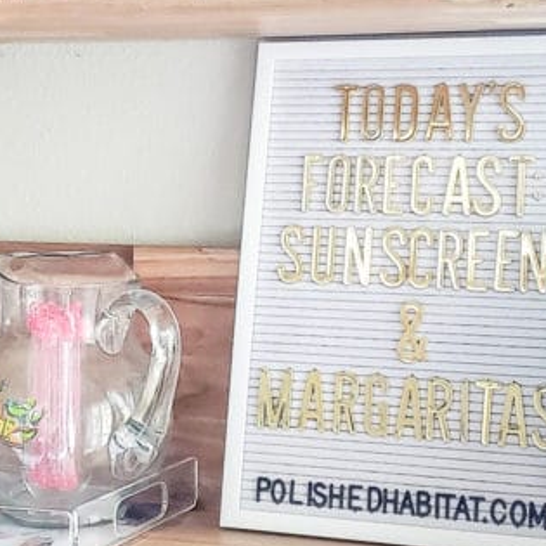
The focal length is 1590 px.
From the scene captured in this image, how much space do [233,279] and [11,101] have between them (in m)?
0.31

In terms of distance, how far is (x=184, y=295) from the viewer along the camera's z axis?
1550mm

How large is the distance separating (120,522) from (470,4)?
1.75ft

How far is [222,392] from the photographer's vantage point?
1.54m

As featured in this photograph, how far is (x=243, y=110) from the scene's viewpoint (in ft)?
5.06

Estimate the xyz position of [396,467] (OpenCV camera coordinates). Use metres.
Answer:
(0.11, 0.17, 1.43)

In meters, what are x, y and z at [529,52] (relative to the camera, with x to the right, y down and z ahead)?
(0.23, -0.20, 1.43)

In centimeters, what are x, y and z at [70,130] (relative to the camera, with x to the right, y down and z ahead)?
(-21, -14, 161)

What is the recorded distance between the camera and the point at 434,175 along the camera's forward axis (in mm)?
1453

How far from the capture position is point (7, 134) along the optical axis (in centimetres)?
163

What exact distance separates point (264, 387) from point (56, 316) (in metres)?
0.21

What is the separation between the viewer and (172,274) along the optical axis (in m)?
1.55

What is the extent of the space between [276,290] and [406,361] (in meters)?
0.14

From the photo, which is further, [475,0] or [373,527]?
[373,527]

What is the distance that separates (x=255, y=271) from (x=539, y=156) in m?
0.28

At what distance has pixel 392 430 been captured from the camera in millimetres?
1437

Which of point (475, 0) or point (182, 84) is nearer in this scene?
point (475, 0)

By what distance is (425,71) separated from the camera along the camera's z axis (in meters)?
1.47

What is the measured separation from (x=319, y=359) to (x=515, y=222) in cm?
22

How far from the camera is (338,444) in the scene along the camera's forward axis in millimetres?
1452
